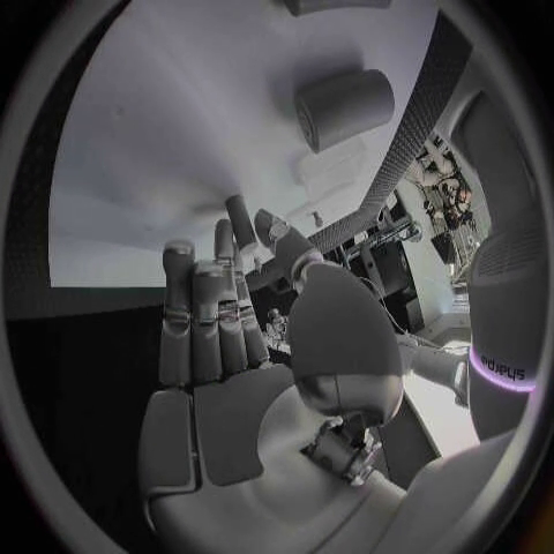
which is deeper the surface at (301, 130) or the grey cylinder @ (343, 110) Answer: The surface at (301, 130)
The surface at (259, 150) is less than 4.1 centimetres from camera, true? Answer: No
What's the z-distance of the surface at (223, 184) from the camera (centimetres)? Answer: 11.6 centimetres
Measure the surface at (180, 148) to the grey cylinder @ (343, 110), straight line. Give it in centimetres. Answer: 9.5 centimetres
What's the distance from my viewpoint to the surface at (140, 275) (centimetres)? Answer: 16.5 centimetres
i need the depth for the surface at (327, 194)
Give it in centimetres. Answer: 19.1 centimetres
